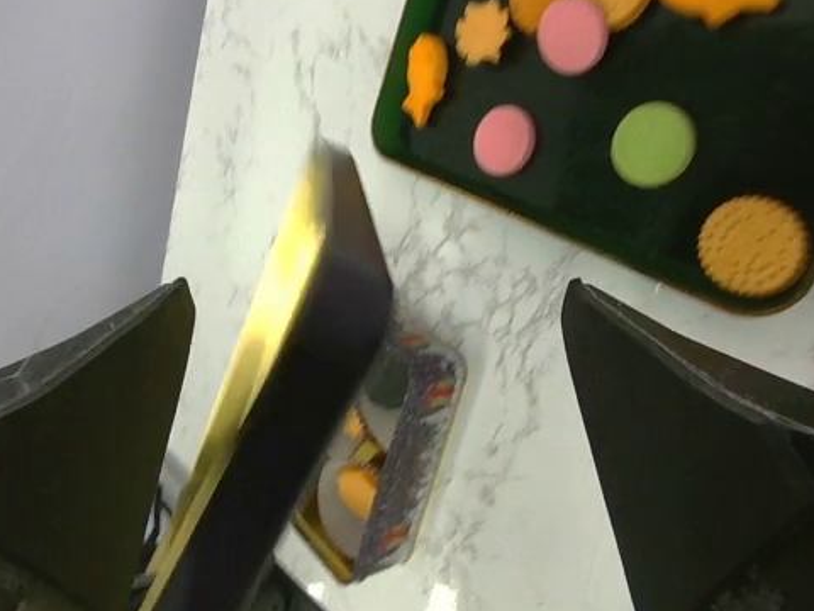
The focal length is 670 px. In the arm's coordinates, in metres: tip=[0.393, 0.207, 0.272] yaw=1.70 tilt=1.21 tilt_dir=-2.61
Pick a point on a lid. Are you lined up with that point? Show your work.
Lid: pixel (316, 319)
Going straight down, the gripper lands at: (739, 310)
Error right in the picture ≈ 0.030 m, ignoring height (the point only appears left of the landing spot because of the viewpoint)
Error up in the picture ≈ -0.005 m
Picture right, in the arm's axes = (cos(yaw), sin(yaw)) = (cos(1.70), sin(1.70)) = (-0.129, 0.992)
Picture up, in the arm's axes = (-sin(yaw), cos(yaw)) = (-0.992, -0.129)
Move = error right · picture right + error up · picture up = 0.030 · (-0.129, 0.992) + (-0.005) · (-0.992, -0.129) = (0.001, 0.030) m
Goal = tip + move = (0.393, 0.207) + (0.001, 0.030) = (0.394, 0.237) m
Distance to move = √(0.001² + 0.030²) = 0.030 m
Lined up (within 0.02 m)? 0.030 ≥ 0.02, so no
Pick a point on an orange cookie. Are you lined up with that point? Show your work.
Orange cookie: pixel (753, 238)
Going straight down, the gripper lands at: (739, 310)
Error right in the picture ≈ 0.007 m
Error up in the picture ≈ 0.033 m
Picture right, in the arm's axes = (cos(yaw), sin(yaw)) = (cos(1.70), sin(1.70)) = (-0.129, 0.992)
Picture up, in the arm's axes = (-sin(yaw), cos(yaw)) = (-0.992, -0.129)
Move = error right · picture right + error up · picture up = 0.007 · (-0.129, 0.992) + 0.033 · (-0.992, -0.129) = (-0.034, 0.003) m
Goal = tip + move = (0.393, 0.207) + (-0.034, 0.003) = (0.359, 0.210) m
Distance to move = √((-0.034)² + 0.003²) = 0.034 m
Lined up (within 0.02 m)? 0.034 ≥ 0.02, so no
